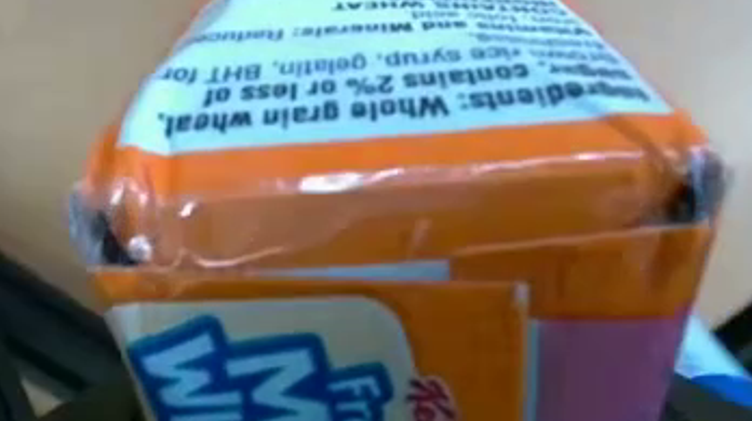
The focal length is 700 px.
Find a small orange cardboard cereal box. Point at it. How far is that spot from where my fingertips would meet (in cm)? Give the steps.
Where the fingertips would meet: pixel (365, 298), depth ~ 11.0 cm
Small orange cardboard cereal box: pixel (396, 193), depth ~ 4.2 cm
Forward = object depth - fingertip depth = 4.2 - 11.0 = -6.8 cm
Right of the fingertips ~ -0.4 cm
Down from the fingertips ~ -1.8 cm
Straight-line distance = sqrt(forward**2 + right**2 + down**2) = sqrt((-6.8)**2 + (-0.4)**2 + (-1.8)**2) = 7.0 cm
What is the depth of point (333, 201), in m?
0.04
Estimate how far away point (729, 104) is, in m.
0.20
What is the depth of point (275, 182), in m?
0.04
